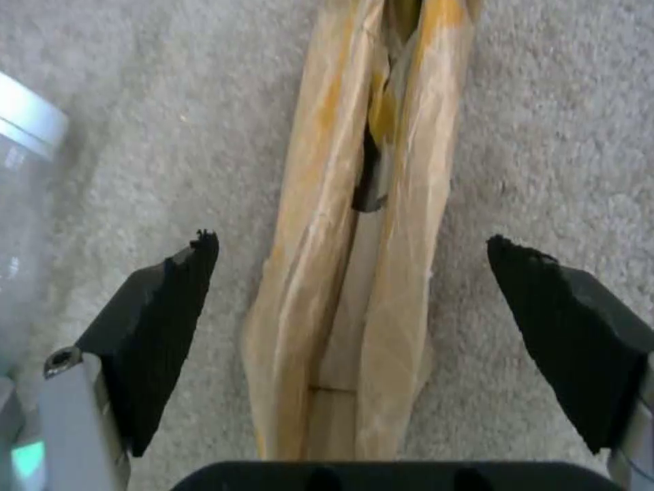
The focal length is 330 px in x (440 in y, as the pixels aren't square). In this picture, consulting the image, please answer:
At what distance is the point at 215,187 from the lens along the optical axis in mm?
159

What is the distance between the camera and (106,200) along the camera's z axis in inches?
6.43

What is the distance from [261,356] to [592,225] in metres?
0.147

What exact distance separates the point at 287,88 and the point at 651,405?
0.152m

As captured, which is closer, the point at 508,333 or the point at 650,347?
the point at 650,347

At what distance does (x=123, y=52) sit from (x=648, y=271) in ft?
0.854

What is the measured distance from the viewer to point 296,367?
0.382ft

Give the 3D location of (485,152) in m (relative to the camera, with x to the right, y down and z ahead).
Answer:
(0.073, -0.033, 0.152)

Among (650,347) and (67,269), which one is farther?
(67,269)

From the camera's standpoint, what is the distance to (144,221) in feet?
0.526

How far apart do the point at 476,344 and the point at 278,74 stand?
0.434ft

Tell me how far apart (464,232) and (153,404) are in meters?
0.129

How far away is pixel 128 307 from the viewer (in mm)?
79

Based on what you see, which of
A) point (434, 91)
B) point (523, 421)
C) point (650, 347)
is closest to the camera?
point (650, 347)

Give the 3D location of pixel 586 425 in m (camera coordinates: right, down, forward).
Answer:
(0.063, 0.033, 0.080)

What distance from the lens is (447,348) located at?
14.3cm

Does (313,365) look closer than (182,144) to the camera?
Yes

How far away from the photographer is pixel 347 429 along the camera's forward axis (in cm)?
12.0

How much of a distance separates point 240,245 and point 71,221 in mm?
88

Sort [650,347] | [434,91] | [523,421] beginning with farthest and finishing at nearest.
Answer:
1. [523,421]
2. [434,91]
3. [650,347]

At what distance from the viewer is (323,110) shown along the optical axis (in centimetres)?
12.4

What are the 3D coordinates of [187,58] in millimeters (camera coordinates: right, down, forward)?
(-72, -73, 169)

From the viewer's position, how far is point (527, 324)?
102 millimetres
